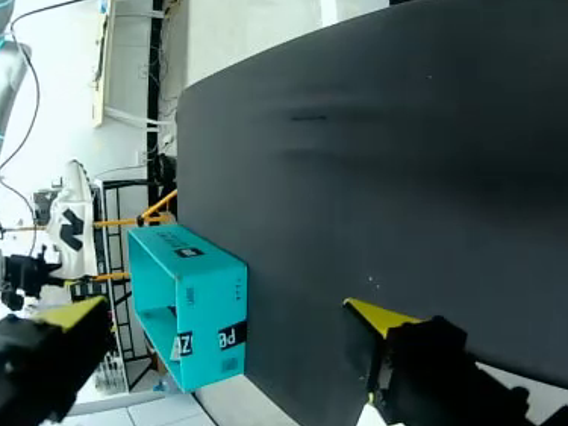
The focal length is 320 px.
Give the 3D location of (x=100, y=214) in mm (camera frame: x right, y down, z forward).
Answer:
(-1637, 31, 2538)

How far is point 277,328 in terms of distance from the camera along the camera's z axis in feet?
1.904

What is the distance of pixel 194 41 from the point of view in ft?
7.759

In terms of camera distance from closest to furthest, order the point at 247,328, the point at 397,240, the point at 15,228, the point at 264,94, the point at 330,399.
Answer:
the point at 397,240, the point at 330,399, the point at 264,94, the point at 247,328, the point at 15,228

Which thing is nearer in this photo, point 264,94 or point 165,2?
point 264,94

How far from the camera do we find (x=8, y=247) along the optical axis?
2.193 metres

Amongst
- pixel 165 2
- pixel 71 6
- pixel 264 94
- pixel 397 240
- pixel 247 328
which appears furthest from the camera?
pixel 165 2

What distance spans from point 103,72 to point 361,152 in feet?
8.707

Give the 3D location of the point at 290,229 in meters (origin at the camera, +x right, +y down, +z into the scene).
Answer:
(0.011, 0.028, 0.534)

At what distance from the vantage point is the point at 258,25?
5.632ft

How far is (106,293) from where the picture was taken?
2.674 meters

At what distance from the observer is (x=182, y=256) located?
0.658 meters

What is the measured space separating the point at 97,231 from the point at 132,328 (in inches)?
57.07

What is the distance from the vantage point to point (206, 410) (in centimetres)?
289.8

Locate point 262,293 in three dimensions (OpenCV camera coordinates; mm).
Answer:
(-38, 156, 609)

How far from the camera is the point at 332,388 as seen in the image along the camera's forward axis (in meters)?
0.474

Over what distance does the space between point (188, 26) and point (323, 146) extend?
2.681m

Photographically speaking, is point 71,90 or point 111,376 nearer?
point 71,90

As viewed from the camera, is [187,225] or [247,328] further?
[187,225]

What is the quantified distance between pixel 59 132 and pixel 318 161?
3.062 metres

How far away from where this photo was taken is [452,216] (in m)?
0.318

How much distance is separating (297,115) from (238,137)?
0.583ft

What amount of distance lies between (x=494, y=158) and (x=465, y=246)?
9.6cm
